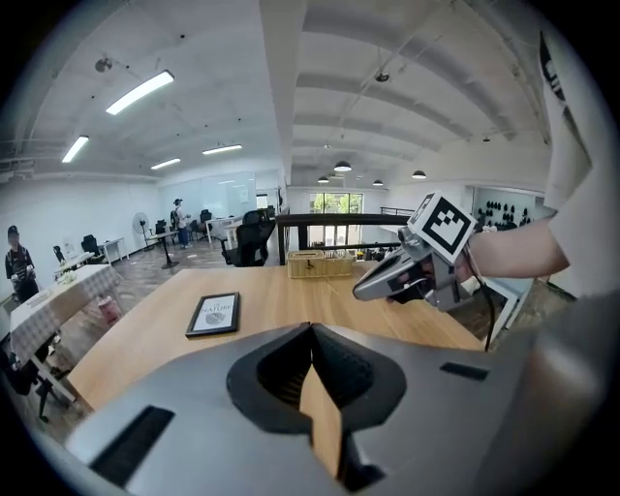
sensor-to-spot at pixel column 189, row 154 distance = 408 cm.
the spot at pixel column 223, row 143 vs the spot at pixel column 286, row 277 depth delta = 355 cm.
nearer to lens (the spot at pixel column 251, row 262 / the spot at pixel column 261, row 183) = The spot at pixel column 251, row 262.
the spot at pixel column 246, row 293 depth (from camera) = 57 cm.
the spot at pixel column 223, row 143 ↔ the spot at pixel column 246, row 293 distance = 627 cm.
